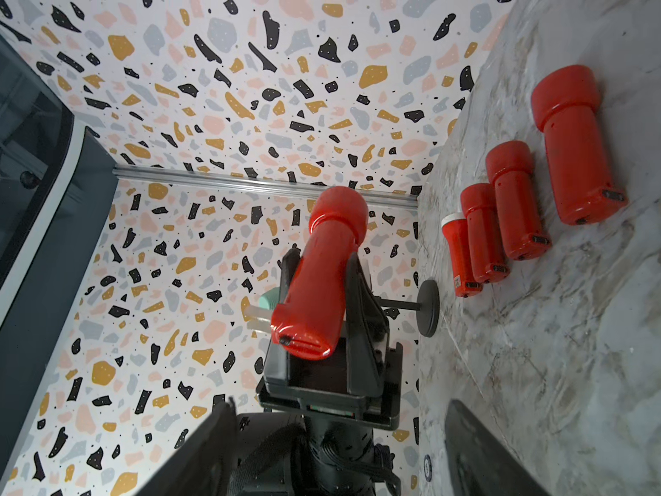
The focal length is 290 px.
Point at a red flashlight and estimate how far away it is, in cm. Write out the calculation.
Position in the image: (590, 199)
Edge pixels: (556, 70), (596, 222)
Apparent size = √((596 - 556)² + (222 - 70)²) = 157 px
Real size ≈ 12.4 cm
Depth = focal length × real size / apparent size = 290 × 12.4 / 157 = 22.9 cm
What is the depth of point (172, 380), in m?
0.740
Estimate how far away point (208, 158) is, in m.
0.824
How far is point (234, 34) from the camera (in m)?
0.519
